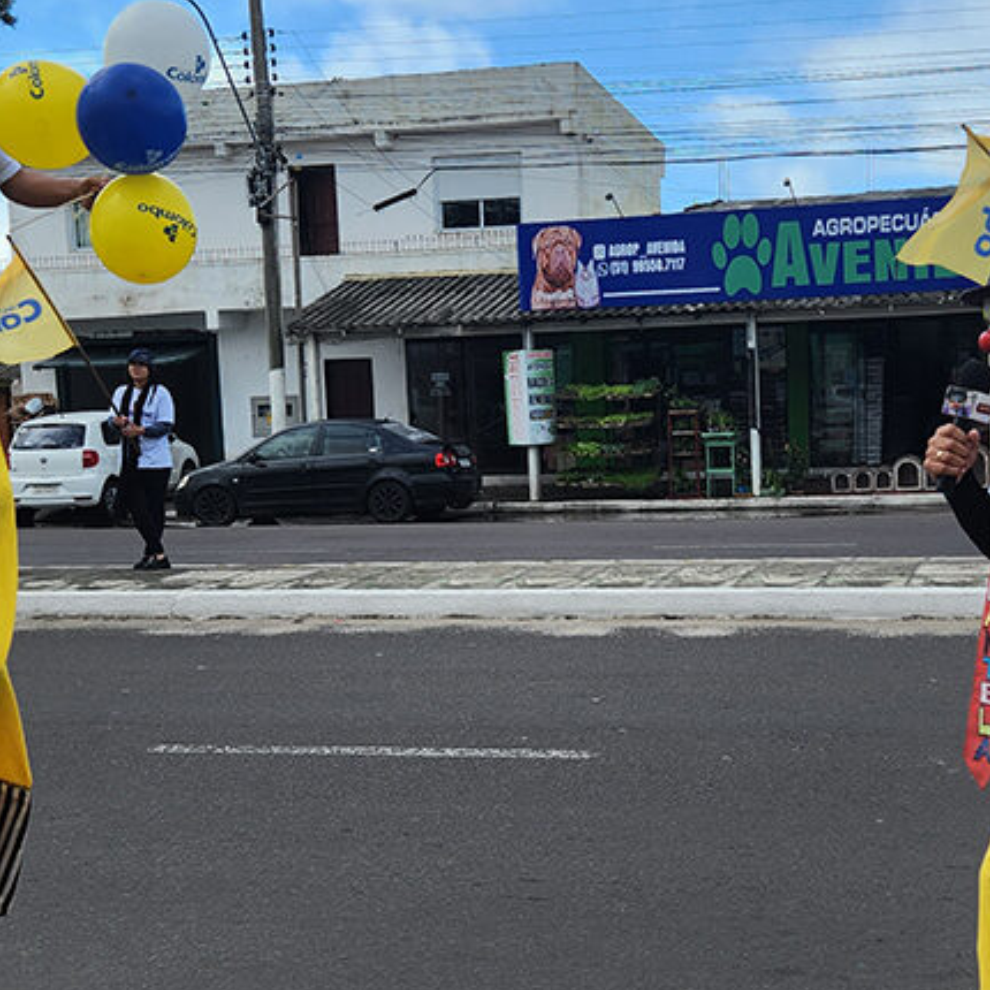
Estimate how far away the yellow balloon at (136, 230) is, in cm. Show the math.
Endpoints: (143, 174), (142, 285)
Physical span ≈ 29.9 cm
Span in the image = sqrt((143 - 142)^2 + (285 - 174)^2) = 111 px
Focal length ≈ 1590 px
Distance from the camera = focal length * physical span / span in the image = 1590 * 29.9 / 111 = 428.3 cm
